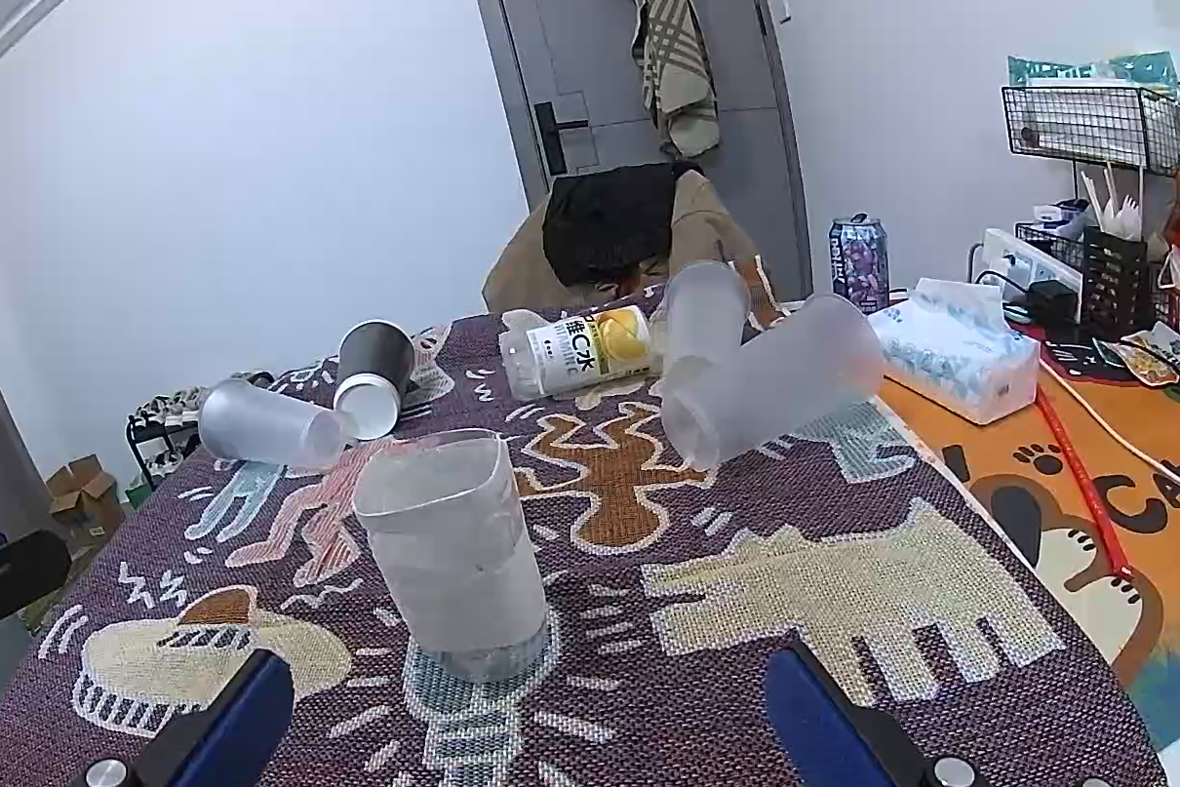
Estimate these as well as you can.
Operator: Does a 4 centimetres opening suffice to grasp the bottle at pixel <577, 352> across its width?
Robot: no
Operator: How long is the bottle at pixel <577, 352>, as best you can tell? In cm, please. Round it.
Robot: ~13 centimetres
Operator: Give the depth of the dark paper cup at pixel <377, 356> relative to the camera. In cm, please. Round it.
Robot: ~57 centimetres
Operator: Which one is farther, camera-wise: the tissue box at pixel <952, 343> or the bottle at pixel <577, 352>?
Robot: the bottle
